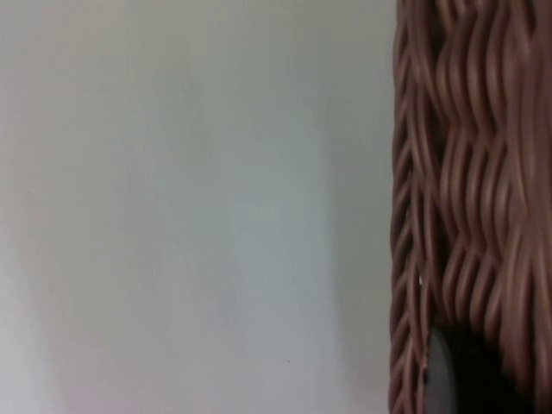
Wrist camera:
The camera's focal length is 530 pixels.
Q1. Estimate how far from the lens the point at column 344, row 157 is. Tell me briefly.
A1. The depth is 0.26 meters.

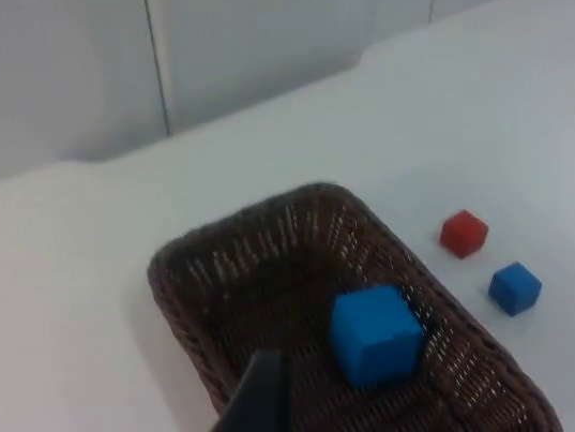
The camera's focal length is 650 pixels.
Q2. Estimate how far from the lens the point at column 45, row 208 is. Tell me briefly.
A2. The depth is 0.66 meters.

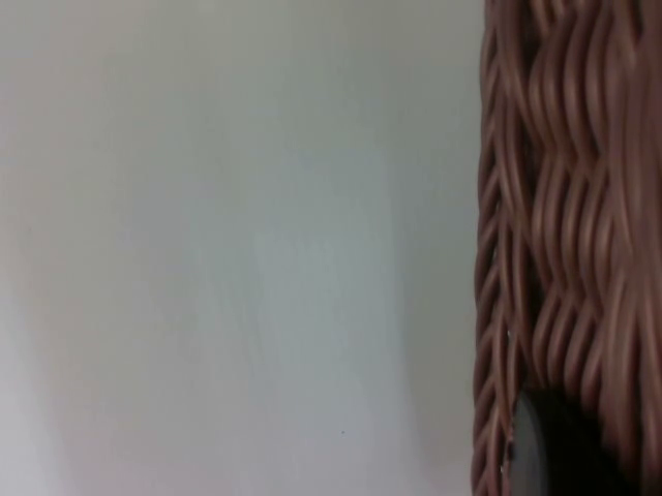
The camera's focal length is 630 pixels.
Q3. Estimate how far from the lens the point at column 453, row 29 is. Tell me briefly.
A3. The depth is 0.25 meters.

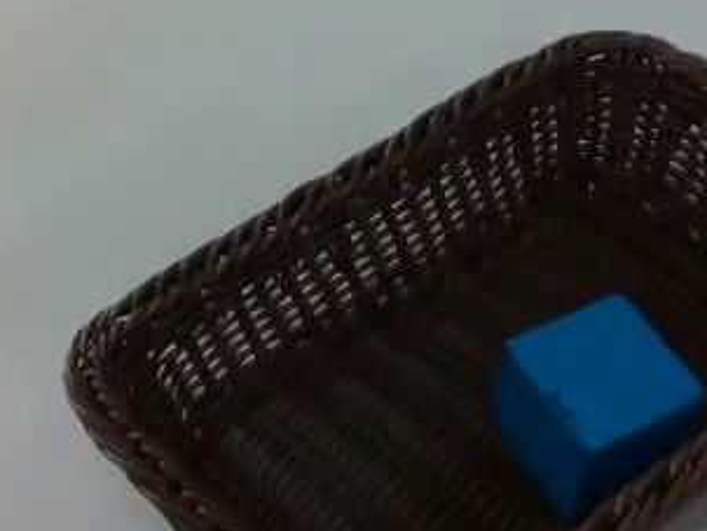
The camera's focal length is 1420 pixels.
Q4. Estimate how far from the lens the point at column 448, row 85 is. Tell me briefly.
A4. The depth is 0.72 meters.

